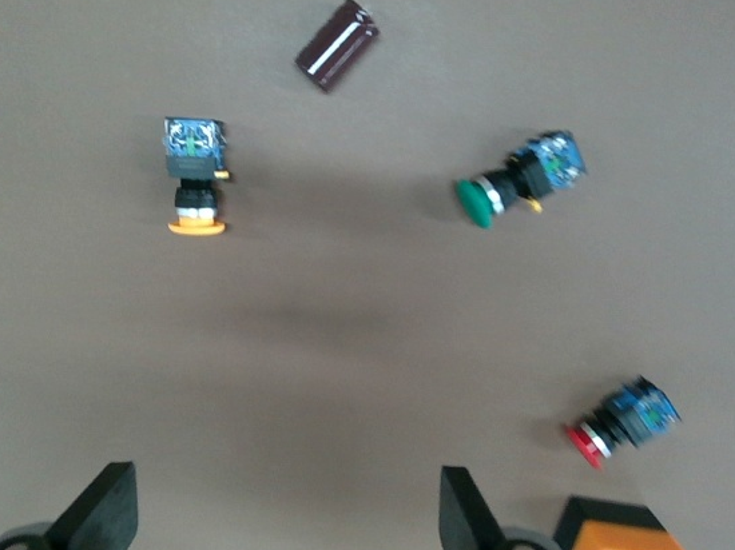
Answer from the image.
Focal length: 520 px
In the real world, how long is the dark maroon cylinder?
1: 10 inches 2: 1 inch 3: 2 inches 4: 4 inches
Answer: 3: 2 inches
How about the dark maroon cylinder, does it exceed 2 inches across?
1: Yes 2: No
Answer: 2: No
